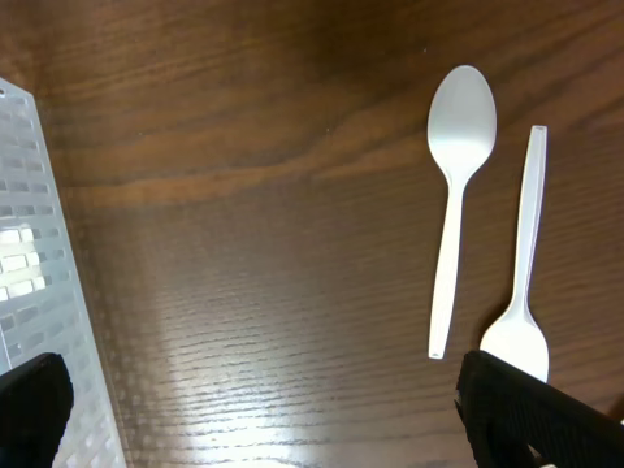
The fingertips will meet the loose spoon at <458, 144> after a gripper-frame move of 11.3cm right, 1.8cm up and 16.5cm forward.
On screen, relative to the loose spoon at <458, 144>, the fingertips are lower.
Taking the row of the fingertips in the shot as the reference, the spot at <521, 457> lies below it.
